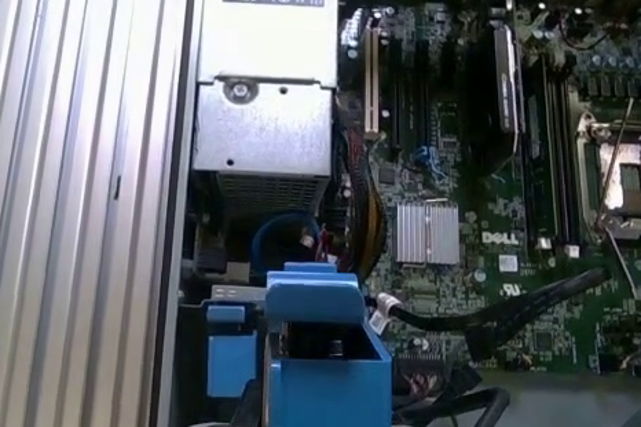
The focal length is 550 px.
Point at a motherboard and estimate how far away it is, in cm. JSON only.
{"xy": [517, 227], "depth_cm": 38.7}
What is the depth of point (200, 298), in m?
0.265
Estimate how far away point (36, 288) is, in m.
0.397
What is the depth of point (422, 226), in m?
0.383
